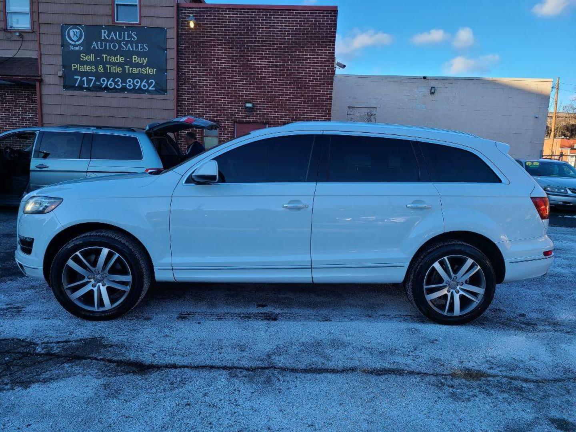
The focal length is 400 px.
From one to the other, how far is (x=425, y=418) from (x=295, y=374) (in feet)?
2.91

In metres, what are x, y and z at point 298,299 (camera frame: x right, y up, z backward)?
(0.11, -0.90, -4.27)

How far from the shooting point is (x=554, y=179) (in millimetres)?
11359

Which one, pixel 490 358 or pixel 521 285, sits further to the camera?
pixel 521 285

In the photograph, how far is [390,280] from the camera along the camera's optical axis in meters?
3.68

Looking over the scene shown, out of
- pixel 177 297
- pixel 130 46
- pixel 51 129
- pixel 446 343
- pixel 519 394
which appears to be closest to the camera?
pixel 519 394

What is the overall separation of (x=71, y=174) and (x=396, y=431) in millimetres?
6888

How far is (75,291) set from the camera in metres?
3.60

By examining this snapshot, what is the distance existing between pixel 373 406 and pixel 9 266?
498 centimetres

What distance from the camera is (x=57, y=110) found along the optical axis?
12.1 metres

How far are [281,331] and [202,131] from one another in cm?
988

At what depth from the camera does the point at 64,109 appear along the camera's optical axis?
1206cm

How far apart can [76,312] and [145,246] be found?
2.79 ft

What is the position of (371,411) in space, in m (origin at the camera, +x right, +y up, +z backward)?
(0.51, -1.20, -2.44)

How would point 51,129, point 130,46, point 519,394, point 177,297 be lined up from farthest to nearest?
point 130,46
point 51,129
point 177,297
point 519,394

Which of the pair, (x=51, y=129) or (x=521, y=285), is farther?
(x=51, y=129)

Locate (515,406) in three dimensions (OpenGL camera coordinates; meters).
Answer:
(1.44, -1.21, -2.53)

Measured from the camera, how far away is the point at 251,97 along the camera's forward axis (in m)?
12.3

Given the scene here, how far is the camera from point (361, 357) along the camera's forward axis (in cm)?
308

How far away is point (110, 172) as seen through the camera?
6973 mm

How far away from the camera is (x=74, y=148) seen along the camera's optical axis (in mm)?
7129

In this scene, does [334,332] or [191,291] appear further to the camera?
[191,291]

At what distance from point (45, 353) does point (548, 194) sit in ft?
39.8
